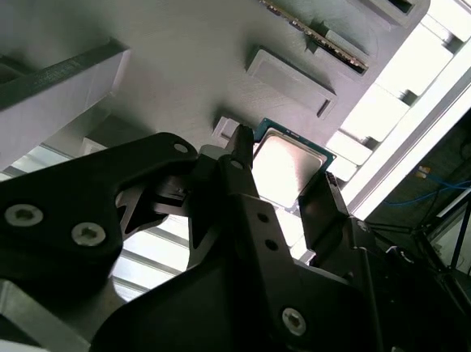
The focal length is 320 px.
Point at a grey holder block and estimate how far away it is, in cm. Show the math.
Position in the image: (267, 68)
Endpoints: (253, 60), (331, 108)
Apparent size = sqrt((331 - 253)^2 + (108 - 60)^2) = 92 px
True size ≈ 5.8 cm
Distance from the camera = focal length * true size / apparent size = 320 * 5.8 / 92 = 20.2 cm
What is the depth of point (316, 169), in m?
0.146
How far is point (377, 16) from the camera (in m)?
0.184
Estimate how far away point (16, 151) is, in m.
0.120
